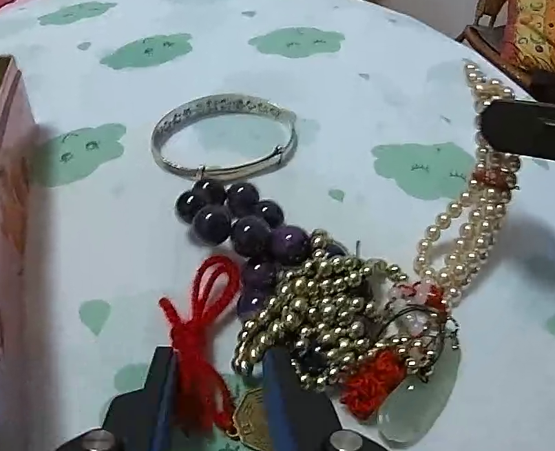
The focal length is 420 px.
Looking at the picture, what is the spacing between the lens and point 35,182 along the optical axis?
7.01 inches

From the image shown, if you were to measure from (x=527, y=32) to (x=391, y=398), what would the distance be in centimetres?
110.8

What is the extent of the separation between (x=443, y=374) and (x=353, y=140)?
0.427 feet

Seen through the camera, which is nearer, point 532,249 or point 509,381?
point 509,381

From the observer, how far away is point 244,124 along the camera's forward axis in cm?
21.9

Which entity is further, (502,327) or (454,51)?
(454,51)

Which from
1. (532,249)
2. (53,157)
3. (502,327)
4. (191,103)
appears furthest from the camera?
(191,103)

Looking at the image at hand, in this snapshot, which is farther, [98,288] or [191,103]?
[191,103]

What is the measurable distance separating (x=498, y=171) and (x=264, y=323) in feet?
0.338

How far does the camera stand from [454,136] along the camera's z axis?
0.744 ft

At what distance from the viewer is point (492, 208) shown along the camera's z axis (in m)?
0.149

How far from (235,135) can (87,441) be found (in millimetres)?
169

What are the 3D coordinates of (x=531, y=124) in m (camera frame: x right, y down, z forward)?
(0.087, -0.035, 0.122)

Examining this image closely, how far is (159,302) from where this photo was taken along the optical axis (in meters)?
0.141

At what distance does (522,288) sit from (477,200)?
43 millimetres

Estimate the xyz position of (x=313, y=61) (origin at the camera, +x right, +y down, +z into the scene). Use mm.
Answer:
(27, -110, 272)

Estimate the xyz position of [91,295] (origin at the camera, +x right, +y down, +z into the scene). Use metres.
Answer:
(-0.066, 0.025, 0.141)

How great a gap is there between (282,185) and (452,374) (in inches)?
4.21

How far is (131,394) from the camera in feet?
0.295

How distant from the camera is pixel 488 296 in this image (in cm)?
15.2

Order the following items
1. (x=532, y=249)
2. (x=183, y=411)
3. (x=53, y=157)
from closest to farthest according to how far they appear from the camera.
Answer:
(x=183, y=411) → (x=532, y=249) → (x=53, y=157)

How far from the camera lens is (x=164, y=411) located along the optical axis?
87 millimetres

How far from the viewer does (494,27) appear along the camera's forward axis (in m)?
0.992
